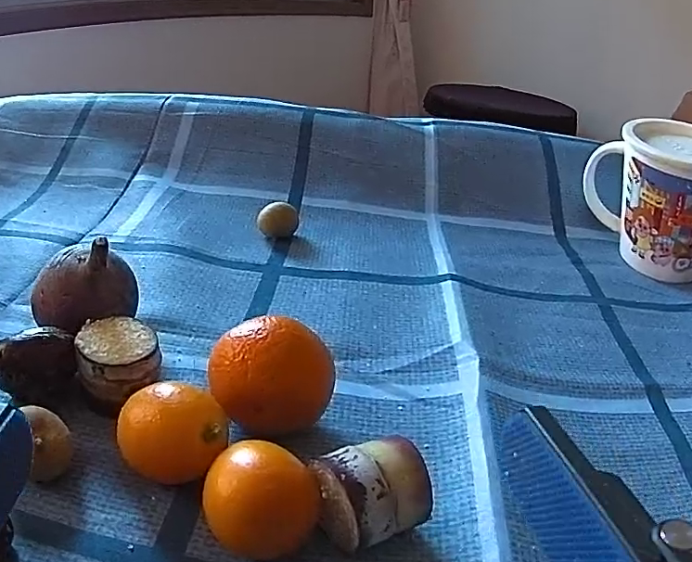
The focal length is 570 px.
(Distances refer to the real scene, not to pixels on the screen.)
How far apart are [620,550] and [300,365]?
14.0 centimetres

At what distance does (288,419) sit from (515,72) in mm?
2497

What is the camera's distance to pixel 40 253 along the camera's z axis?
32.5cm

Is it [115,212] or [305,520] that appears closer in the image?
[305,520]

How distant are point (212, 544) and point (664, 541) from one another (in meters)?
0.139

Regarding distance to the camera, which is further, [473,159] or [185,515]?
[473,159]

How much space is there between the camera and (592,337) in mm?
301

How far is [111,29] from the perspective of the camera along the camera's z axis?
1316mm

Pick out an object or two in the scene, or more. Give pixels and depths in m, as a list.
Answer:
- purple-red stemmed fruit [82,287]: 0.228 m
- small yellowish fruit [49,440]: 0.170 m
- printed mug [672,198]: 0.338 m

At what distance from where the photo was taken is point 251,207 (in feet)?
1.354

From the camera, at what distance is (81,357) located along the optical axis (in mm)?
203

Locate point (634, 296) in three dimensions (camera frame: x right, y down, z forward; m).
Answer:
(0.195, 0.013, 0.347)

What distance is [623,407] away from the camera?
24.6 cm

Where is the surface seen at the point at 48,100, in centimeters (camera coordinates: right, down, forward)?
(-28.7, -17.6, 48.1)

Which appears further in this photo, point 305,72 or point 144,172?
point 305,72

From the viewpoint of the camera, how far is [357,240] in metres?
0.383

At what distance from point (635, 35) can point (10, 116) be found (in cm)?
234.6

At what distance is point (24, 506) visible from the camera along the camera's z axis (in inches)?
6.41
